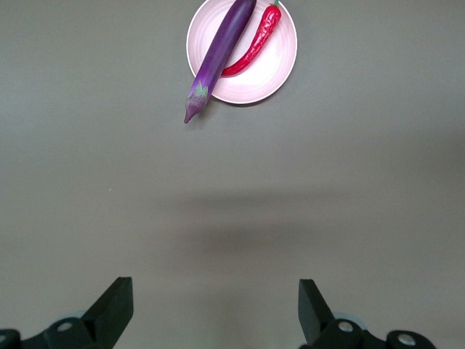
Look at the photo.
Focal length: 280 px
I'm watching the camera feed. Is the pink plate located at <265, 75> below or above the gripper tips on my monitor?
above
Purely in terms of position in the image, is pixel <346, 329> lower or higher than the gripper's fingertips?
lower
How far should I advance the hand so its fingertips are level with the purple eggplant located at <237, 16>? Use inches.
13.0 inches
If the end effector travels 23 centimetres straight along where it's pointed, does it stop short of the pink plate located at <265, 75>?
yes
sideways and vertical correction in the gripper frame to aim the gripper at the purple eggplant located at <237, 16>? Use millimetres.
right: 15 millimetres / up: 304 millimetres
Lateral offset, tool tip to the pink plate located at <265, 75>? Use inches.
right: 2.6 inches
